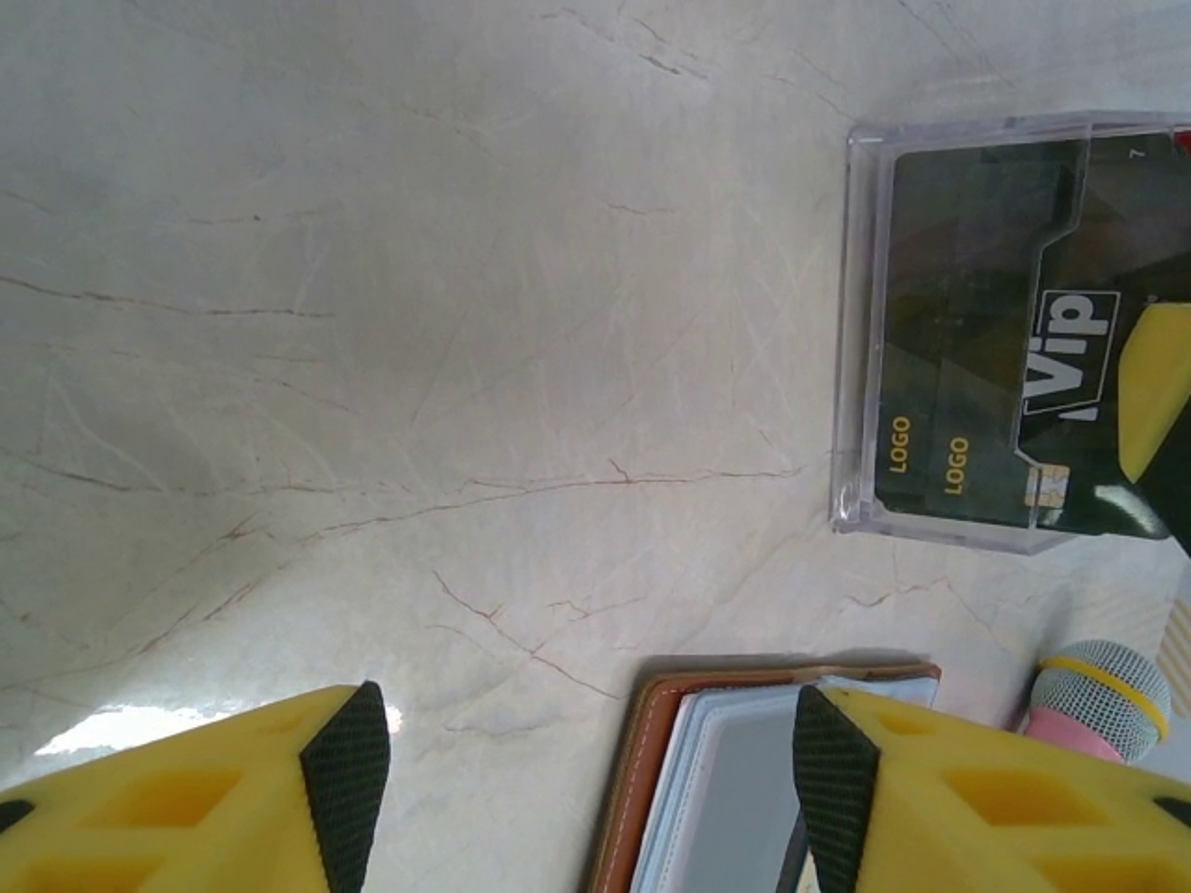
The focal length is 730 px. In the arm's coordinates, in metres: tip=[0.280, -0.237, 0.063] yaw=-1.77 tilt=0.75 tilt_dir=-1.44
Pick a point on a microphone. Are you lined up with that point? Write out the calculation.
Microphone: pixel (1098, 698)
Going straight down, the gripper lands at: (414, 608)
Gap right in the picture: about 0.302 m
Gap up in the picture: about -0.125 m
Picture right, in the arm's axes = (cos(yaw), sin(yaw)) = (cos(-1.77), sin(-1.77)) = (-0.198, -0.980)
Picture up, in the arm's axes = (-sin(yaw), cos(yaw)) = (0.980, -0.198)
Move = gap right * picture right + gap up * picture up = 0.302 * (-0.198, -0.980) + (-0.125) * (0.980, -0.198) = (-0.182, -0.271) m
Goal = tip + move = (0.280, -0.237) + (-0.182, -0.271) = (0.098, -0.508) m
Length of the move = sqrt((-0.182)^2 + (-0.271)^2) = 0.326 m
Lined up (within 0.02 m)? 0.326 >= 0.02, so no
